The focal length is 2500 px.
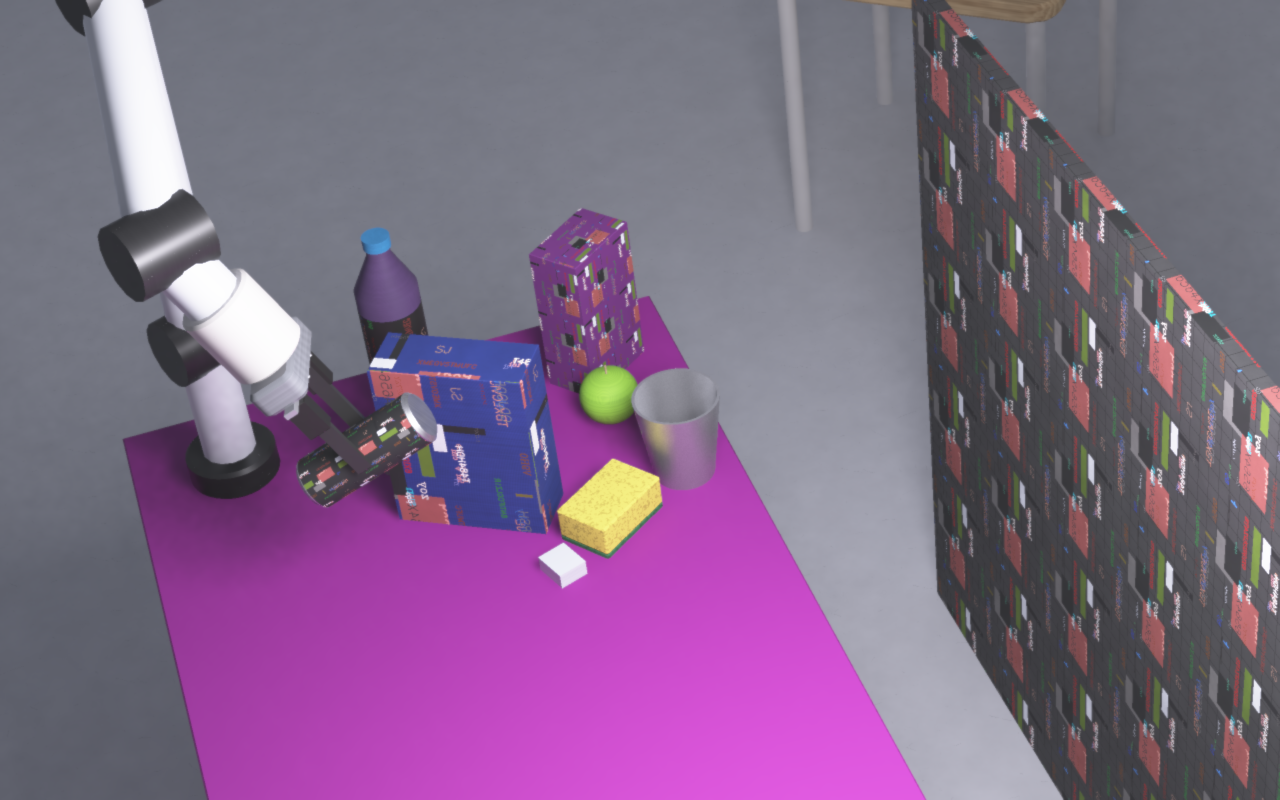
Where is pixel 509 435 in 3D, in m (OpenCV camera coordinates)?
(-0.128, 0.035, 2.455)

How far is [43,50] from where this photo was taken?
15.240 ft

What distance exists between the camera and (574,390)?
8.867ft

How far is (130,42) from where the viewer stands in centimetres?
223.7

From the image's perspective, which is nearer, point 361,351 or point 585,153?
point 361,351

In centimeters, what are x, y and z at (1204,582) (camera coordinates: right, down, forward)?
(53.0, 17.1, 234.5)

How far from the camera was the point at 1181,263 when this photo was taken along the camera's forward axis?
376.6cm

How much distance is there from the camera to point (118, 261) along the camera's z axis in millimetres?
2184

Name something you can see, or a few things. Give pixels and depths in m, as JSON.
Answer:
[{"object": "block", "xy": [562, 565], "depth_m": 2.467}, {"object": "can", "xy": [375, 442], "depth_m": 2.318}]

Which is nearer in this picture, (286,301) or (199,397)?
(199,397)

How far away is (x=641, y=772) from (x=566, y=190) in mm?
1959

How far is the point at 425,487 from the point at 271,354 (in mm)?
340

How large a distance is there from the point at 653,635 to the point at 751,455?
3.754ft

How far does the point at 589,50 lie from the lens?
4435 mm

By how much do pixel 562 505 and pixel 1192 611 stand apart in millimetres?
625

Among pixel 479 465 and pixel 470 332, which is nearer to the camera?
pixel 479 465

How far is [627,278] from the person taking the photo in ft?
8.77

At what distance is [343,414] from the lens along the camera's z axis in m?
2.36
